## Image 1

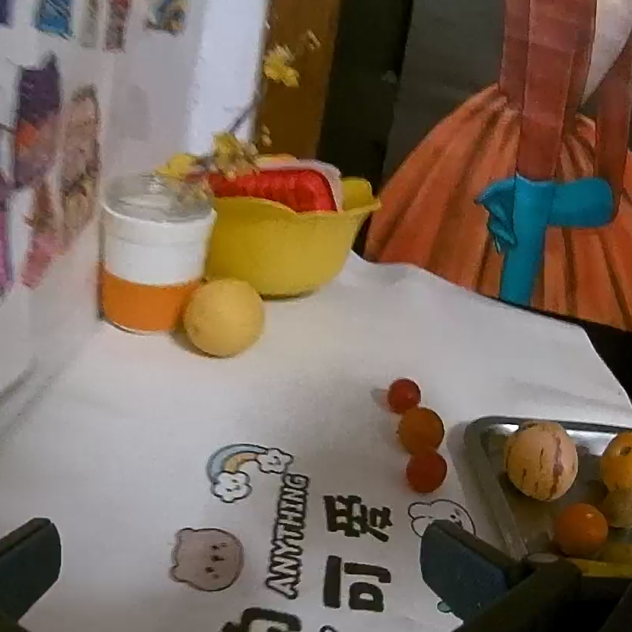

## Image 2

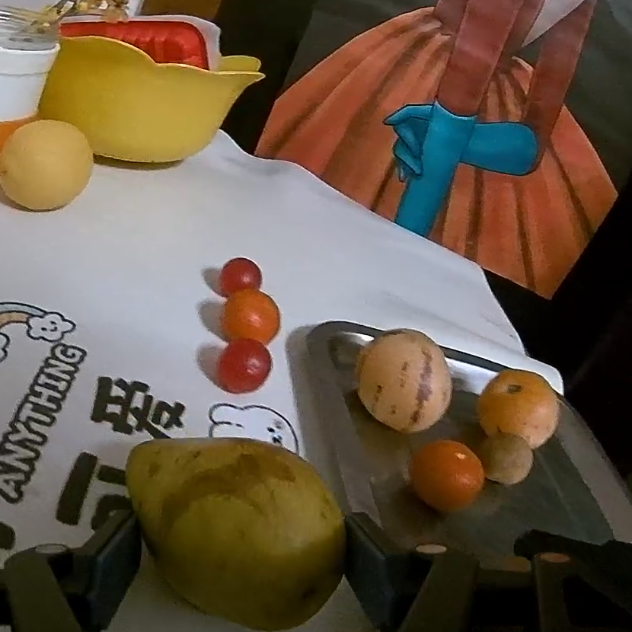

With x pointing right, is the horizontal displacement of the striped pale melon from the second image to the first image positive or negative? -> positive
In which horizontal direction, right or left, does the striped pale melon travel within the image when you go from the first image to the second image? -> left
